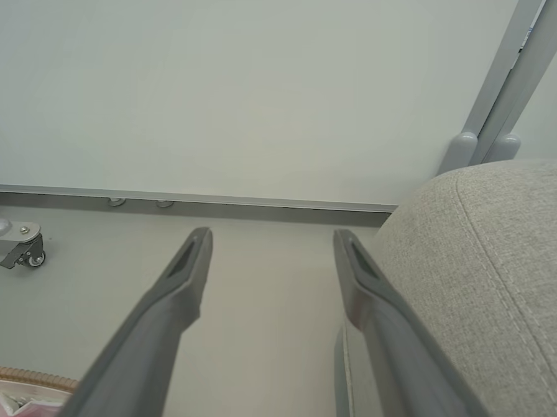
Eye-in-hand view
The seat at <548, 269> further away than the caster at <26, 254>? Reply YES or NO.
NO
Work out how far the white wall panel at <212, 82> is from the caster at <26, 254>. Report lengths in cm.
My estimate is 44.2 cm.
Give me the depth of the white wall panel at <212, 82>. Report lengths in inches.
Around 17.7 in.
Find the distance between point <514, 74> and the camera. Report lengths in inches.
About 17.2 in from the camera.
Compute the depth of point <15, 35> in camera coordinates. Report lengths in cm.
40.5 cm.
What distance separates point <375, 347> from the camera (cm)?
I'd estimate 7.5 cm.
